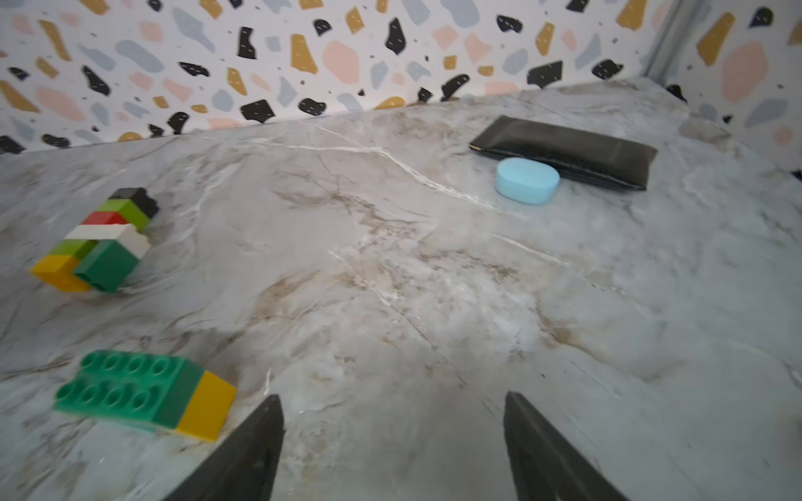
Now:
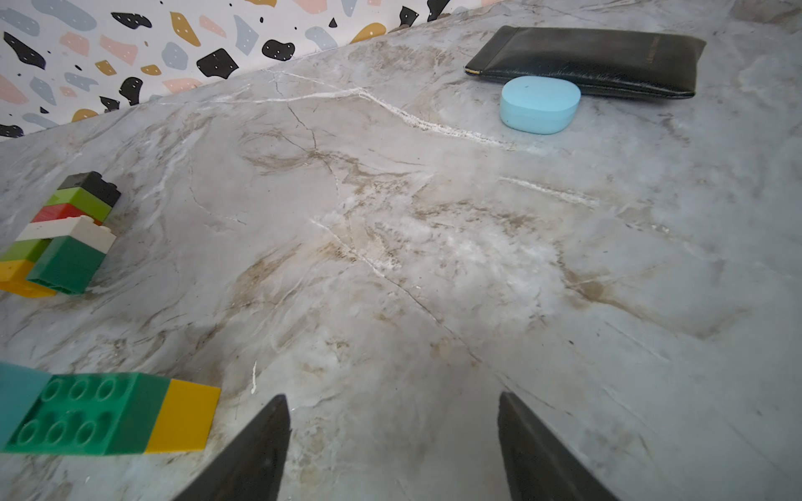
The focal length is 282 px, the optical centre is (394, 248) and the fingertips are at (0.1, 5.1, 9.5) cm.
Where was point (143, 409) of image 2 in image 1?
[182, 390]
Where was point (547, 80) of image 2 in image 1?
[534, 163]
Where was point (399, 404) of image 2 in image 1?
[395, 415]
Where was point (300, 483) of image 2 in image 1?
[302, 477]
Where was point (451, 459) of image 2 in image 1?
[437, 466]
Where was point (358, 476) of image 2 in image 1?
[355, 475]
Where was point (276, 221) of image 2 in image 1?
[299, 249]
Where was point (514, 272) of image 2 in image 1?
[499, 313]
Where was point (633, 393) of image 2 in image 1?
[592, 422]
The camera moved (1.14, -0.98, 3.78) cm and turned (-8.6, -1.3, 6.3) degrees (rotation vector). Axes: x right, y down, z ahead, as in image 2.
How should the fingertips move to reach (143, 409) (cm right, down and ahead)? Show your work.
Same point in image 1: (182, 390)
Lens distortion: small
Corrected for the turn = (182, 390) rotated by (8.6, 1.3, -6.3) degrees = (218, 358)
Shift in x = 218 − 143 = 75 px
Pixels from centre = 218 − 394 = -176 px
Depth = (focal length × move right − pixels from centre × move ahead) ÷ shift = (282 × 1.14 − (-176) × 3.78) ÷ 75 = (321.48 − (-665.28)) ÷ 75 = 986.76 ÷ 75 = 13.2 cm
Right of the camera ≈ -11.8 cm
Down from the camera ≈ 7.1 cm
From the fingertips = (right, down, depth) − fingertips = (-11.8, 7.1, 13.2) − (0.1, 5.1, 9.5) = (-11.9, 2.0, 3.7) cm
If I closed now, would that point be between the fingertips? no
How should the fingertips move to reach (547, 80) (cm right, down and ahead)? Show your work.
Same point in image 1: (534, 163)
Lens distortion: small, but non-square pixels can throw off triangulation
Depth by eye ≈ 23.0 cm
Right of the camera ≈ 12.5 cm
Down from the camera ≈ -12.8 cm
From the fingertips = (right, down, depth) − fingertips = (12.5, -12.8, 23.0) − (0.1, 5.1, 9.5) = (12.4, -17.9, 13.5) cm
If I closed now, would that point be between the fingertips? no
